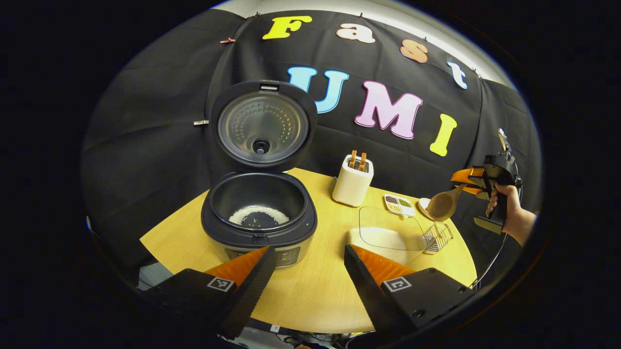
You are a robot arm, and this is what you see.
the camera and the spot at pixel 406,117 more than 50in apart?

no

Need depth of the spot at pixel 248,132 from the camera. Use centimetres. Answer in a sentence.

Looking through the camera, the spot at pixel 248,132 is about 31.4cm away.

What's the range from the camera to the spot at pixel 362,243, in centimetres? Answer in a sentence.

Along the camera's viewing axis, the spot at pixel 362,243 is 35.0cm out.

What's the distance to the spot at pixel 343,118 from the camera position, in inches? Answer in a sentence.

In camera coordinates, the spot at pixel 343,118 has a depth of 29.0in.

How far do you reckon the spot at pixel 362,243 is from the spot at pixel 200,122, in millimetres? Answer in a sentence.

A string stretched from the spot at pixel 362,243 to the spot at pixel 200,122 would measure 1027mm.

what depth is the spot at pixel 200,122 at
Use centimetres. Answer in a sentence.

Looking through the camera, the spot at pixel 200,122 is about 69.9cm away.

